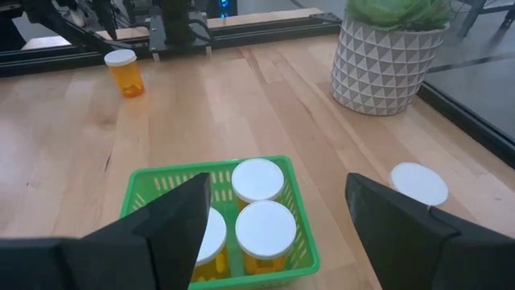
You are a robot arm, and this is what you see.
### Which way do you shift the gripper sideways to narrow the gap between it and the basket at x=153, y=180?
left

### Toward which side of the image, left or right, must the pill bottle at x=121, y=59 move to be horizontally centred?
right

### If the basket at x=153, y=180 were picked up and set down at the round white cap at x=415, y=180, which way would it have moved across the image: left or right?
right

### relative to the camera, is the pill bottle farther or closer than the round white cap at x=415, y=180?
farther

